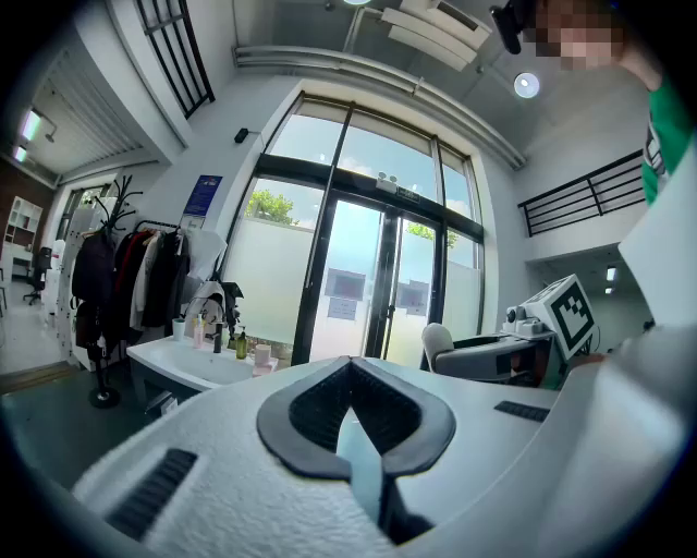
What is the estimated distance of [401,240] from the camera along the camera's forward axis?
1.91 m

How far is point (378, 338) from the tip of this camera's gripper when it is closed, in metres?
1.77

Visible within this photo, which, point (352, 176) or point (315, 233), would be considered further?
point (352, 176)

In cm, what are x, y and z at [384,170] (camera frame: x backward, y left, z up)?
(-203.2, -52.7, 148.7)

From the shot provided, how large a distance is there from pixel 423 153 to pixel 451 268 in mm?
2059

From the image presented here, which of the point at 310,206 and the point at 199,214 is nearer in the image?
the point at 199,214

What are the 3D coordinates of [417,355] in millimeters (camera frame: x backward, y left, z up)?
(-1836, -875, -983)

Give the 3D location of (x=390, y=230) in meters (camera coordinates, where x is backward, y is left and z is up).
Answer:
(-1.905, -0.521, 0.560)

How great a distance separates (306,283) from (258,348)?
2.866 ft

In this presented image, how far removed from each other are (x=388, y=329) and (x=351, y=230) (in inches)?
46.96

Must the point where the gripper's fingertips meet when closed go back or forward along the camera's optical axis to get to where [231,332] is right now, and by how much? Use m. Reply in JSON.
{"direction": "forward", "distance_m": 1.013}

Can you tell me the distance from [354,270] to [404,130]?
2.81m

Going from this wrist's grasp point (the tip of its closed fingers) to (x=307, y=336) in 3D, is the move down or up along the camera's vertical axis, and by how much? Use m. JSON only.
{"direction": "down", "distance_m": 0.548}

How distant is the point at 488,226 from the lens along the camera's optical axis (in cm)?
215.2

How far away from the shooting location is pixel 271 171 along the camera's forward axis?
1.66 metres

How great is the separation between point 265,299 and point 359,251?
1.14m

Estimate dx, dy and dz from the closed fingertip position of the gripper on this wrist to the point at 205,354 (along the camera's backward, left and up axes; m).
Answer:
(-0.564, 0.774, -0.368)

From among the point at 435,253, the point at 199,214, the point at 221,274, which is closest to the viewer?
the point at 199,214

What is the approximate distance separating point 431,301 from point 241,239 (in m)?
2.37

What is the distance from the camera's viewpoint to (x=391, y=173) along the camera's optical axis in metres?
2.05

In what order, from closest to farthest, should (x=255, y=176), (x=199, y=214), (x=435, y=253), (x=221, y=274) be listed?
(x=199, y=214) < (x=221, y=274) < (x=255, y=176) < (x=435, y=253)

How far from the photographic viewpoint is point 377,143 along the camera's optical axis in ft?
6.82

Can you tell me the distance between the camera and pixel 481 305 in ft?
6.90

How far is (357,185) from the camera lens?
183.2 cm

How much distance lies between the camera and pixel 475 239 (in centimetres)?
225.2

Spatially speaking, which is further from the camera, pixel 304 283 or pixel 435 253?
pixel 435 253

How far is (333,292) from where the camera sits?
5.612 ft
